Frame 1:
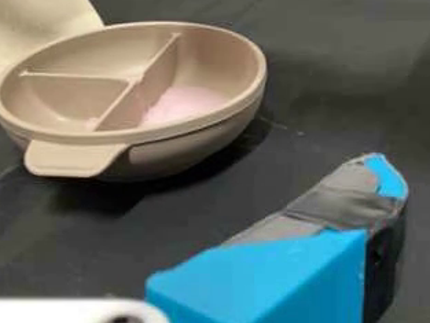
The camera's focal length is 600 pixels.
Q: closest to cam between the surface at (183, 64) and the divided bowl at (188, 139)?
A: divided bowl at (188, 139)
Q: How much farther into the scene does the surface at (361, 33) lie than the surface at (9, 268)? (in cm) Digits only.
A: 18.1
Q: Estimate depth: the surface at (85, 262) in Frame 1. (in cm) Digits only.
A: 32.9
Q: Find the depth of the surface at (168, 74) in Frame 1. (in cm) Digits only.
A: 46.2
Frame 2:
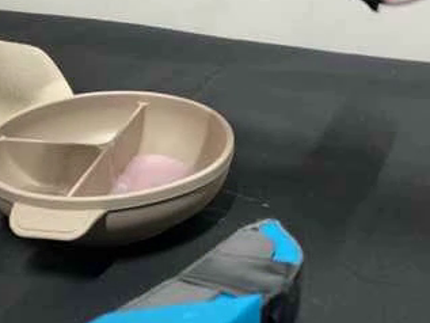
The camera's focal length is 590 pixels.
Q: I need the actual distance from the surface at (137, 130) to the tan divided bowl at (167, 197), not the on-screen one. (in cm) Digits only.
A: 12.8
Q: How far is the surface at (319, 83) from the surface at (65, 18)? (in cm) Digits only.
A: 39.4
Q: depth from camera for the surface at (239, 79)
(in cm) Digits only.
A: 60.2
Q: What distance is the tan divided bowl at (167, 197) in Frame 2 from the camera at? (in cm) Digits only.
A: 34.8
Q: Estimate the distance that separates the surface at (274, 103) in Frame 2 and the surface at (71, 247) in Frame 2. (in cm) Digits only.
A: 25.4
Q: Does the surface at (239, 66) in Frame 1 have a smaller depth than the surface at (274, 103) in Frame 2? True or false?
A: true
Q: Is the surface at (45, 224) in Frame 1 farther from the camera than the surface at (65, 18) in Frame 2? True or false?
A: false
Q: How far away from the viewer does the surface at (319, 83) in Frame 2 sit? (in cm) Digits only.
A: 58.6
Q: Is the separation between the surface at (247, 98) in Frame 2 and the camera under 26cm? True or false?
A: false
